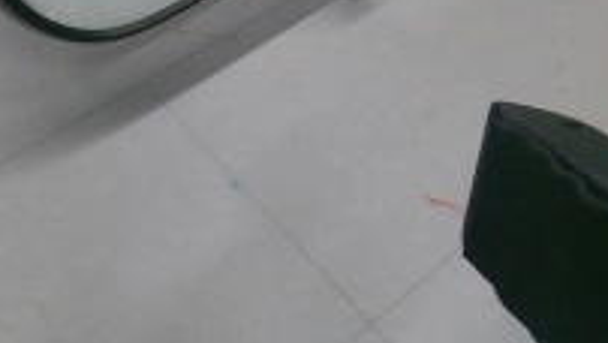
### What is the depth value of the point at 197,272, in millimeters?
approximately 161mm

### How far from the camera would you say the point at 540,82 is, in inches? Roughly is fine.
approximately 9in

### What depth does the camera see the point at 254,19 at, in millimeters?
approximately 210mm

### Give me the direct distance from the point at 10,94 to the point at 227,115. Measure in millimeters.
approximately 63mm

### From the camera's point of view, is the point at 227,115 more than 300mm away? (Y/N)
N

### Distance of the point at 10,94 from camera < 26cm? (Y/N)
Y

